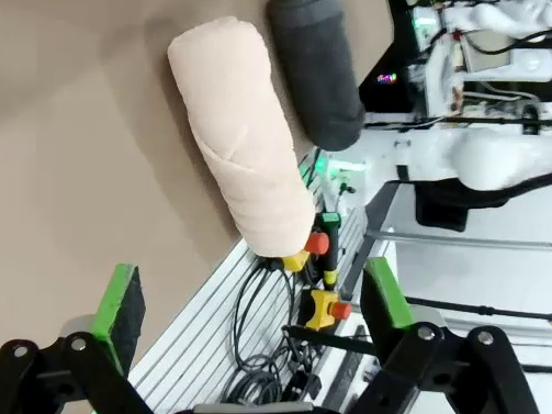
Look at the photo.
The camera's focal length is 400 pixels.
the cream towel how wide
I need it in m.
0.077 m
